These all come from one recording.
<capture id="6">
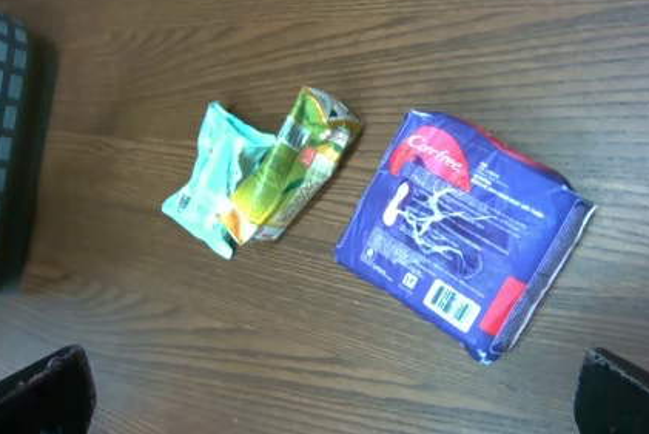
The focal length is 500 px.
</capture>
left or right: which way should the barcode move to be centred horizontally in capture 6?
left
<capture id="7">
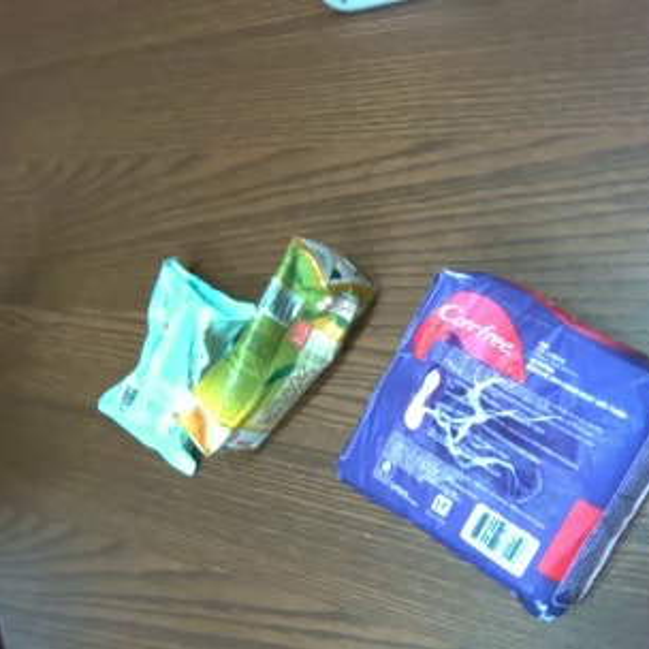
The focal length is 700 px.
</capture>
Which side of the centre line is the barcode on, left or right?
right
